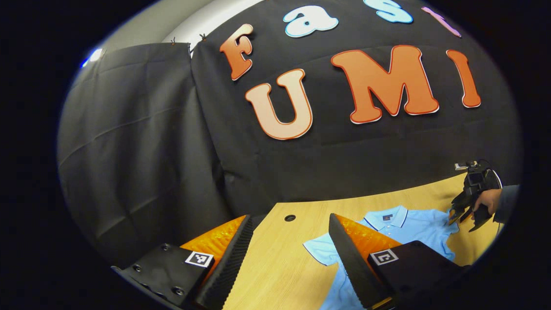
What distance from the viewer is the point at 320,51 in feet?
1.48

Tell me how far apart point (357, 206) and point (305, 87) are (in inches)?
23.64

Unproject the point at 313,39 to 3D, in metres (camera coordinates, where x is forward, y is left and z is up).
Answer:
(0.440, -0.136, 0.516)

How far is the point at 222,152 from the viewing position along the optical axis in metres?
0.88

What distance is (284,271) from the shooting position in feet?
1.14

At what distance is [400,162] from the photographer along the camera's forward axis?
1.577 ft

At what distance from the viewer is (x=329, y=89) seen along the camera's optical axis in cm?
50.3

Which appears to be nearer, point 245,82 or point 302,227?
point 302,227

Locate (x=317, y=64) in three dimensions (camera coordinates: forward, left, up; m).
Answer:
(0.479, -0.150, 0.389)

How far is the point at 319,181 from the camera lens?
2.250 feet

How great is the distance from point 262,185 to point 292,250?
1.485 ft

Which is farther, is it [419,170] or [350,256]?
[419,170]

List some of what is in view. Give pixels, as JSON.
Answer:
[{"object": "black cloth wall", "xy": [148, 147]}, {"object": "light blue polo shirt", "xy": [416, 223]}, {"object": "wooden bench", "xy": [275, 279]}]

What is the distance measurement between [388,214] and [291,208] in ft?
1.52

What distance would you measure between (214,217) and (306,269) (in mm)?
629

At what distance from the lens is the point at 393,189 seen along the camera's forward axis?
54.5cm

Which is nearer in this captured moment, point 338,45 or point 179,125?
point 338,45

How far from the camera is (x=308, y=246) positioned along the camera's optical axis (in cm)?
43.6
